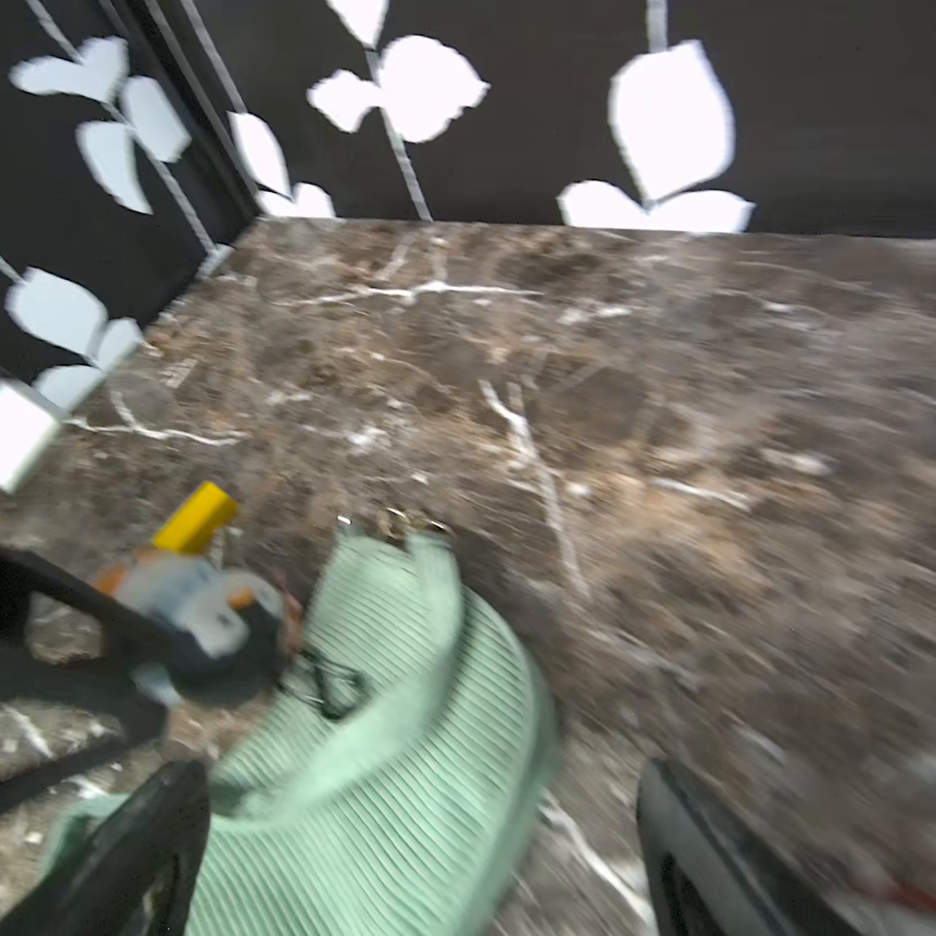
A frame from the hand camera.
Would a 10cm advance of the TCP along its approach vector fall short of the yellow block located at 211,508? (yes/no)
Yes.

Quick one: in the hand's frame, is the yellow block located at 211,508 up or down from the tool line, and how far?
Down by 9.8cm.

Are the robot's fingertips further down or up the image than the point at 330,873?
Up.

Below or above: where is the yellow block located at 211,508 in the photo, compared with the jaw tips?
Above.

